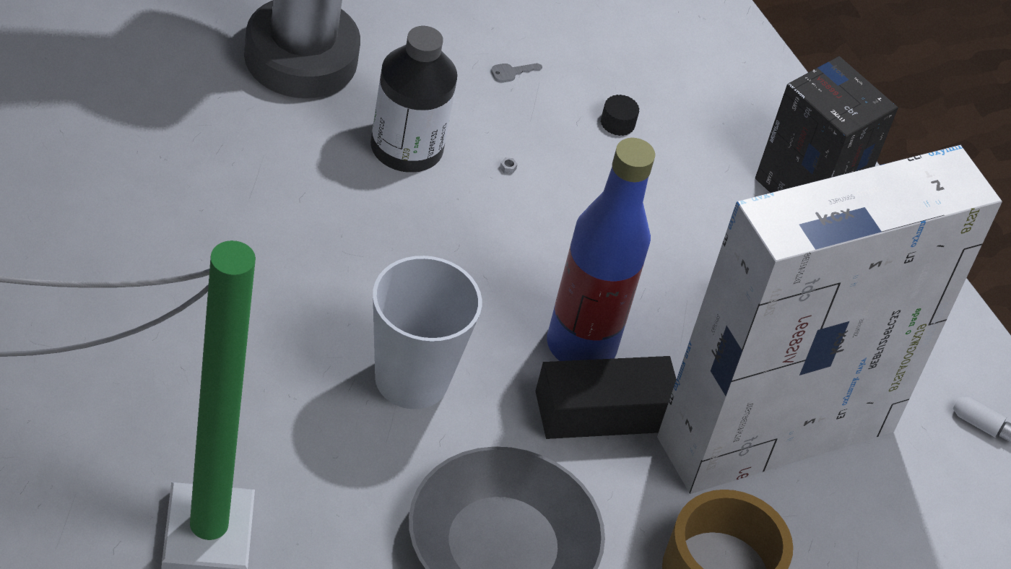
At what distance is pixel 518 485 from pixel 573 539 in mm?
63

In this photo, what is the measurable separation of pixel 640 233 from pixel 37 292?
0.489 m

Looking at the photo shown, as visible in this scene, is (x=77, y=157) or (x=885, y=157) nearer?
(x=77, y=157)

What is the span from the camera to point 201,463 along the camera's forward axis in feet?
5.382

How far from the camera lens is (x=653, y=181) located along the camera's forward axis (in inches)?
80.06

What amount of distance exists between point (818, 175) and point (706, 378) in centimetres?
31.2

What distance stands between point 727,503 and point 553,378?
17.1 centimetres

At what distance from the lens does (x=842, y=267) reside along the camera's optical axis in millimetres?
1649

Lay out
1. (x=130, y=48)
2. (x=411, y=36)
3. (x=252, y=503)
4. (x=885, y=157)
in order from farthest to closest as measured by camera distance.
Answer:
(x=885, y=157) → (x=130, y=48) → (x=411, y=36) → (x=252, y=503)

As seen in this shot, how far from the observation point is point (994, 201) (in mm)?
1673

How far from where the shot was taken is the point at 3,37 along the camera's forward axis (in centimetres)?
202.8

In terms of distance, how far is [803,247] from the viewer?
1.615 meters

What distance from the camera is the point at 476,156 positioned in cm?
202.1

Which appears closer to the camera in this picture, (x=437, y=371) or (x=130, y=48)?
(x=437, y=371)

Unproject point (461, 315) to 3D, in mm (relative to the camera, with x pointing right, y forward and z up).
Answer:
(-35, 1815, -25)

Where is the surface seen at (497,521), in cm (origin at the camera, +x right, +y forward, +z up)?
(-0.6, 177.2, -18.3)

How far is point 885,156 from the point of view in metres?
3.251

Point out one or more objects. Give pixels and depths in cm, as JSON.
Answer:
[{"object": "box", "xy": [823, 315], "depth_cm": 169.0}]
